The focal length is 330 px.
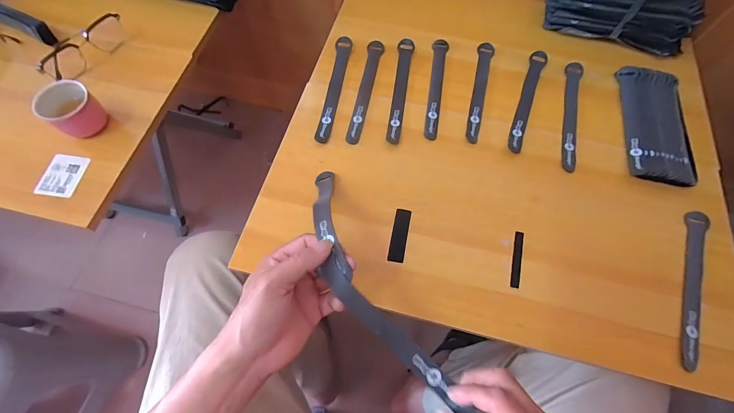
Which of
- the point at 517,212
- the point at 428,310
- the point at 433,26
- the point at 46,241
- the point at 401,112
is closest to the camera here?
the point at 428,310

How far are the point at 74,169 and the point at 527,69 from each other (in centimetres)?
66.6

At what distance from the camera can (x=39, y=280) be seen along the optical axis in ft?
2.861

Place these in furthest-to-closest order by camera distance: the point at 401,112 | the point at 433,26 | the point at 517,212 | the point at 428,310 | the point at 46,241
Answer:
1. the point at 46,241
2. the point at 433,26
3. the point at 401,112
4. the point at 517,212
5. the point at 428,310

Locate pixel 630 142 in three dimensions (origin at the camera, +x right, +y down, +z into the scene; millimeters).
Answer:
(368, -90, 457)

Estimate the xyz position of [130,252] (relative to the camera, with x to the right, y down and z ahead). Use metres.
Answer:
(-0.691, 0.134, 0.959)

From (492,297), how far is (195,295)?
35.6cm

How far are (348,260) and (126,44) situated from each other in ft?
1.761

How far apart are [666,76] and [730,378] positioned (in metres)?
0.408

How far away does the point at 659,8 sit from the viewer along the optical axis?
0.475 m

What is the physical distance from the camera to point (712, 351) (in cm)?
35.5

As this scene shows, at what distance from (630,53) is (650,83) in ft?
0.214

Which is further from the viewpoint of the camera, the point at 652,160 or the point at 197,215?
the point at 197,215

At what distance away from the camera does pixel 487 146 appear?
0.461m

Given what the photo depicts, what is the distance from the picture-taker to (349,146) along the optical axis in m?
0.458

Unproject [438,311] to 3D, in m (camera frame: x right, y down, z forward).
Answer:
(0.082, 0.121, 0.378)

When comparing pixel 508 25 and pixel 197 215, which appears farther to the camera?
pixel 197 215

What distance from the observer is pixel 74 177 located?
0.434m

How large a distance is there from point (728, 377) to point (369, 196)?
1.407ft

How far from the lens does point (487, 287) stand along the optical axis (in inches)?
15.23

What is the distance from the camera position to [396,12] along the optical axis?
1.865 feet

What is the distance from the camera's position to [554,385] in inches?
15.82
